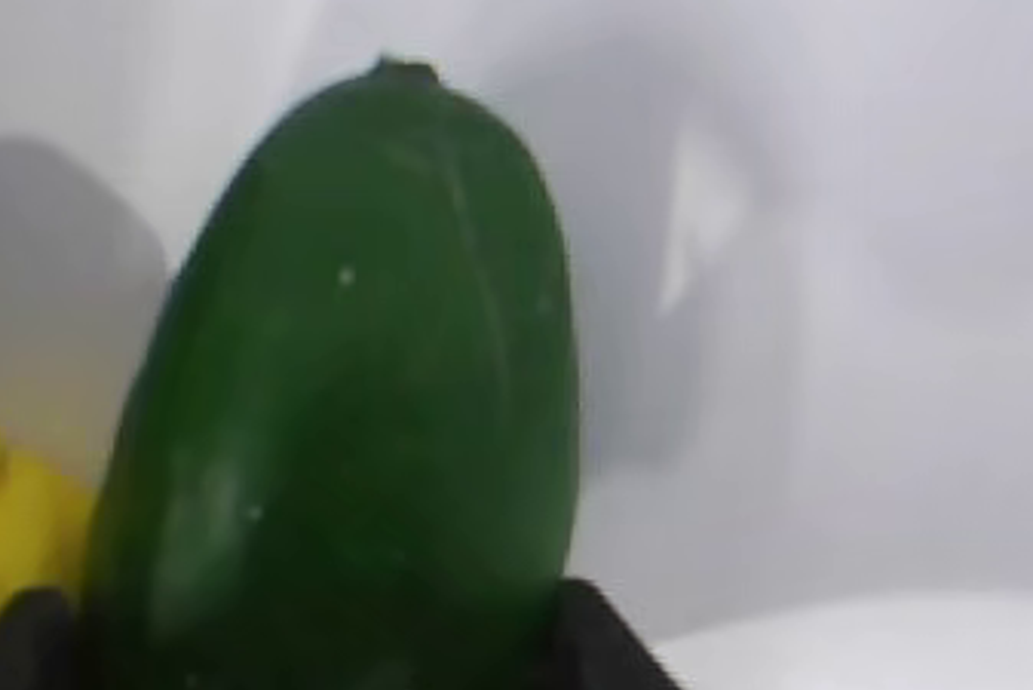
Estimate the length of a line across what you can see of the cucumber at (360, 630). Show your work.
True size: about 3.3 cm
Edges: (84, 592), (534, 655)
Size in pixels = sqrt((534 - 84)^2 + (655 - 592)^2) = 454 px
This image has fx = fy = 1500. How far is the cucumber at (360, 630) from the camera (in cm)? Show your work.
Depth = focal length * true size / size in pixels = 1500 * 3.3 / 454 = 10.9 cm
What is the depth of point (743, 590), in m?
0.138
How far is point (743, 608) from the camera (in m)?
0.138
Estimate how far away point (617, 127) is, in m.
0.132
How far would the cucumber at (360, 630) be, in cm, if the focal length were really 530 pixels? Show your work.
Depth = focal length * true size / size in pixels = 530 * 3.3 / 454 = 3.9 cm
